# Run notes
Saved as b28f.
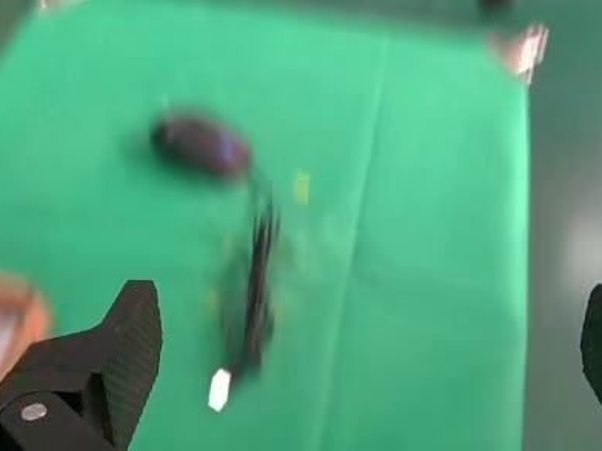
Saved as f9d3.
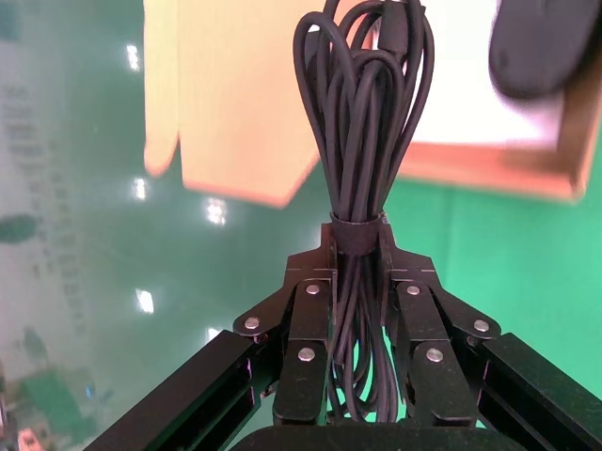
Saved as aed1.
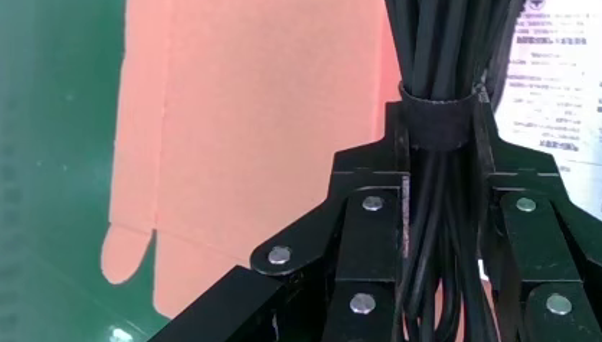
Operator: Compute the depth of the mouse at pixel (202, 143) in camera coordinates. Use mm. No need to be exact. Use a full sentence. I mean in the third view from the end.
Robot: The distance from the camera to the mouse at pixel (202, 143) is 644 mm.
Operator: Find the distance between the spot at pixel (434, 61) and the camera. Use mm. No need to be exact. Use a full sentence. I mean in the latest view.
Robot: From where the picture was taken, the spot at pixel (434, 61) is about 136 mm away.
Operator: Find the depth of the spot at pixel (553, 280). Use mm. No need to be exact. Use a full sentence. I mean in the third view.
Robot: Seen from the camera, the spot at pixel (553, 280) lies at a depth of 96 mm.
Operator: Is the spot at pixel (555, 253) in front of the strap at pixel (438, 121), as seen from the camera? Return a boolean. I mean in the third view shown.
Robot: True
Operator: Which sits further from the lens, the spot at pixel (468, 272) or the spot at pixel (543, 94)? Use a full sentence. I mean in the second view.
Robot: Measured from the camera, the farther of the spot at pixel (543, 94) and the spot at pixel (468, 272) is the spot at pixel (468, 272).
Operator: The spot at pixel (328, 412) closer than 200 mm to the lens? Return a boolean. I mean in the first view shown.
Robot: False
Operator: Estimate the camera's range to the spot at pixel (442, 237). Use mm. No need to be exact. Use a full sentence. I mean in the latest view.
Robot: Looking through the camera, the spot at pixel (442, 237) is about 155 mm away.
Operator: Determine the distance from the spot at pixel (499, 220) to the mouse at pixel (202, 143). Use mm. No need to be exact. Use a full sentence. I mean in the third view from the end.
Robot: Taking depth into account, the spot at pixel (499, 220) and the mouse at pixel (202, 143) are 291 mm apart.
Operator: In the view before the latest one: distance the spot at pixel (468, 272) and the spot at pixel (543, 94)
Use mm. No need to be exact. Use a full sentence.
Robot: The distance from the spot at pixel (468, 272) to the spot at pixel (543, 94) is 126 mm.
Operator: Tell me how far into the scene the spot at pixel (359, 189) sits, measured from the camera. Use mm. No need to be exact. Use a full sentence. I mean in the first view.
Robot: The spot at pixel (359, 189) is at a depth of 648 mm.
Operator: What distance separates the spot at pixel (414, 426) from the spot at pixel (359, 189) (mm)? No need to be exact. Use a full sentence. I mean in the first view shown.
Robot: The estimated distance from the spot at pixel (359, 189) to the spot at pixel (414, 426) is 240 mm.
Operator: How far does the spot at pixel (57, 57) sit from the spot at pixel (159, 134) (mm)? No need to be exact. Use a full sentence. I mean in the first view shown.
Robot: The segment joining the spot at pixel (159, 134) and the spot at pixel (57, 57) has a length of 191 mm.
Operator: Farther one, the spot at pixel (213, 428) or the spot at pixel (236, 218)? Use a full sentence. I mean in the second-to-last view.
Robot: Of the spot at pixel (213, 428) and the spot at pixel (236, 218), the more remote from the camera is the spot at pixel (236, 218).
